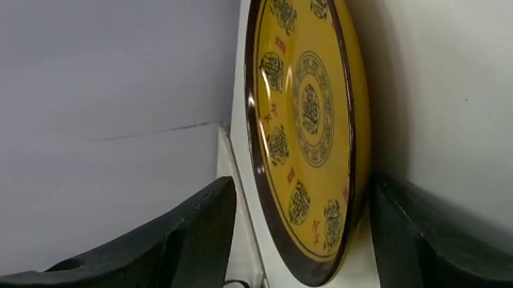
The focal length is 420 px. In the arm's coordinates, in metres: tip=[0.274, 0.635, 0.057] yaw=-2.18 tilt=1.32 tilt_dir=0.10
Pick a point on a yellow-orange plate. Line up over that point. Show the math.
Yellow-orange plate: pixel (308, 109)
Spot straight below the gripper: (362, 177)
Offset right in the image ≈ -0.056 m
Offset up in the image ≈ 0.026 m
Image right, in the arm's axes = (cos(yaw), sin(yaw)) = (cos(-2.18), sin(-2.18)) = (-0.572, -0.820)
Image up, in the arm's axes = (-sin(yaw), cos(yaw)) = (0.820, -0.572)
Move = offset right × image right + offset up × image up = -0.056 × (-0.572, -0.820) + 0.026 × (0.820, -0.572) = (0.053, 0.031) m
New position = tip + move = (0.274, 0.635) + (0.053, 0.031) = (0.327, 0.666) m
Length of the move = √(0.053² + 0.031²) = 0.061 m
Lined up to begin with (within 0.02 m)? 0.061 ≥ 0.02, so no
